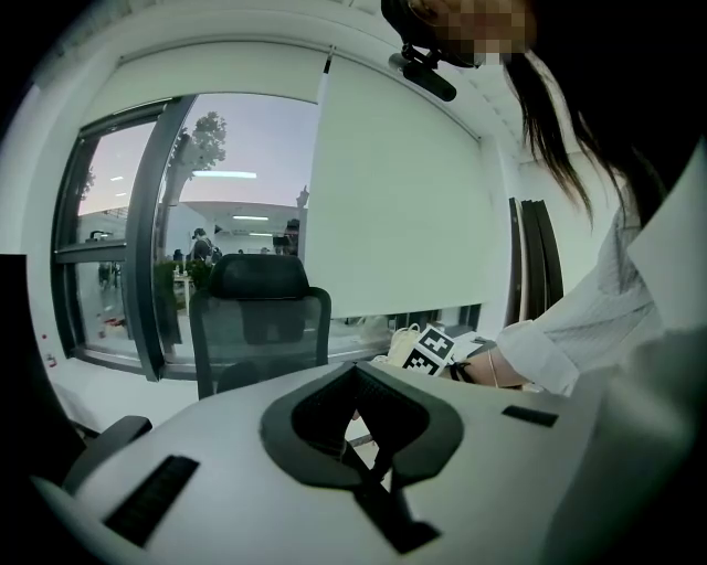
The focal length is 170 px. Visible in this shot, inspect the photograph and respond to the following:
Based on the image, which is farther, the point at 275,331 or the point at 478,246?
the point at 478,246

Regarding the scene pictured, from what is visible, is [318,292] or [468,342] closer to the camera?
[318,292]

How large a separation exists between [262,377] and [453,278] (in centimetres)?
130.4

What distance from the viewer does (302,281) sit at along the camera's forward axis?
0.611 m

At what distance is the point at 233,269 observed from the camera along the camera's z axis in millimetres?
516

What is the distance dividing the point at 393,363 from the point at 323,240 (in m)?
0.844

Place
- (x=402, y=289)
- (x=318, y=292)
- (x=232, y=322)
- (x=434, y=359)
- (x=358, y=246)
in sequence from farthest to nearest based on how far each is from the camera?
(x=402, y=289) > (x=358, y=246) > (x=318, y=292) > (x=232, y=322) > (x=434, y=359)

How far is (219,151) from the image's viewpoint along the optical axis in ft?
1.937

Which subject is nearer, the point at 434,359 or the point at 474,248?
the point at 434,359

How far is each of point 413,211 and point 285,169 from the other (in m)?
0.764

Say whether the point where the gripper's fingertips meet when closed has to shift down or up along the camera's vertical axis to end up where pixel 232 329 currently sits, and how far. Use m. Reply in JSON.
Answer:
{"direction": "down", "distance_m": 0.116}

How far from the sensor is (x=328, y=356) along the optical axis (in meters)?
0.959

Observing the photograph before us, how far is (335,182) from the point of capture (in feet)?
2.417

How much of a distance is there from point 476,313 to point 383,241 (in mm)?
1471

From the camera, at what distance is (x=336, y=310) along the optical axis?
0.786 m

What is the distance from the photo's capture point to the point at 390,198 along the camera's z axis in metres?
0.865

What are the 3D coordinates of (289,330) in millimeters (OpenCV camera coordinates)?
(-232, 182, 569)

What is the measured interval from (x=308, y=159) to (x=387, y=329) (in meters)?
1.264

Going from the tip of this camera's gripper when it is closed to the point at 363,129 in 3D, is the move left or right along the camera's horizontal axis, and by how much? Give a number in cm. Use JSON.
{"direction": "right", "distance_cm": 5.1}

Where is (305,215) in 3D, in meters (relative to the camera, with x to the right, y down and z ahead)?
(-0.222, -0.300, 0.721)

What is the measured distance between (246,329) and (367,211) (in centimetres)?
75.5

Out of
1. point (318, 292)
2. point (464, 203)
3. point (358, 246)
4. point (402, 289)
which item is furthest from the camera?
point (464, 203)

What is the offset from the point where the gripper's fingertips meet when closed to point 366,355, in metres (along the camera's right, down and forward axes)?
(0.072, 0.430, 0.898)

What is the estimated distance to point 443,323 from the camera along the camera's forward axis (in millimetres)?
1653

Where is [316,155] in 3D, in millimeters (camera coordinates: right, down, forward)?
(-181, -614, 687)

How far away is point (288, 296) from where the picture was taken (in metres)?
0.605

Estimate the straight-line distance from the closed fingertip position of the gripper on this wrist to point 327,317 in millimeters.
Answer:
555
